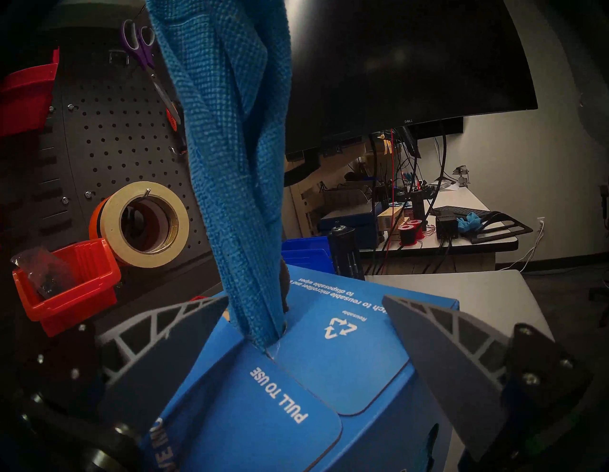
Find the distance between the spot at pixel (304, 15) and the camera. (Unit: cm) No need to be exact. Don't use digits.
thirty-eight centimetres
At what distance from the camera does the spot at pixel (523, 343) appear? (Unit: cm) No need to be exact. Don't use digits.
five centimetres
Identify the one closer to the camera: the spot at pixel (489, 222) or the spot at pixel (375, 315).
the spot at pixel (375, 315)
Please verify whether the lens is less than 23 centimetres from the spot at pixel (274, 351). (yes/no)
yes
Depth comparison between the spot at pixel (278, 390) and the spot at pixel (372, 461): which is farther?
the spot at pixel (278, 390)
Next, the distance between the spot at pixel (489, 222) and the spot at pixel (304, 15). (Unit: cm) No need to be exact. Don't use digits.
seventy-eight centimetres
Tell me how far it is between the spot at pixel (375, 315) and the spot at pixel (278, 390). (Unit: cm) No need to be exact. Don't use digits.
six centimetres
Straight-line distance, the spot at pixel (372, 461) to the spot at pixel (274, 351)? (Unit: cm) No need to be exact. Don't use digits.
seven centimetres
